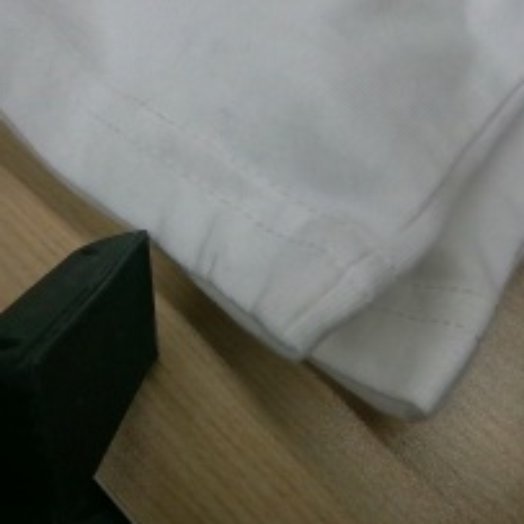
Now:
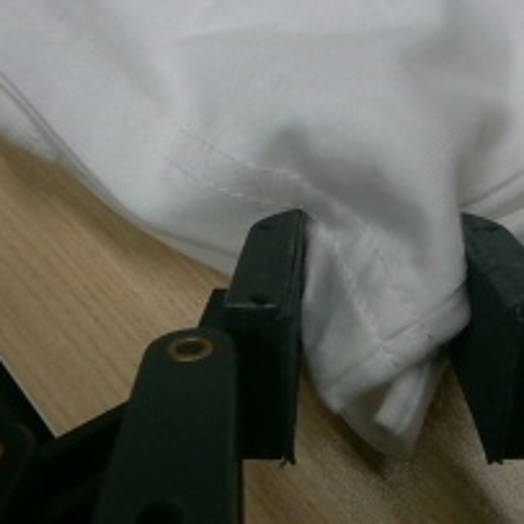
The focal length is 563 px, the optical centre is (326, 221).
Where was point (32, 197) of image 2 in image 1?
out of view
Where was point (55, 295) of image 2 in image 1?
[13, 253]
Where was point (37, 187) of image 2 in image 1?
out of view
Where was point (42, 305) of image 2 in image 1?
[0, 264]
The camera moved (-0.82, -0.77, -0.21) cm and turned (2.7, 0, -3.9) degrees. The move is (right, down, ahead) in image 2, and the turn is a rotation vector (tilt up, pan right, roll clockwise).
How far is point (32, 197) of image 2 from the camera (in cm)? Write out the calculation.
In image 1: out of view, so can't triangulate
Depth ≈ 12.6 cm
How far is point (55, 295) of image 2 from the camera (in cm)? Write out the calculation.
In image 1: (13, 253)
Lens distortion: small
Without the rotation = (13, 253) rotated by (-2.7, 0, 3.9) degrees = (10, 258)
Disparity in x = 10 - 55 = -45 px
Pixels from centre = 10 - 326 = -316 px
Depth = (focal length · move right - pixels from centre · move ahead) / disparity = (563 · (-0.82) - (-316) · (-0.21)) / (-45) = (-461.66 - 66.36) / (-45) = -528.02 / (-45) = 11.7 cm
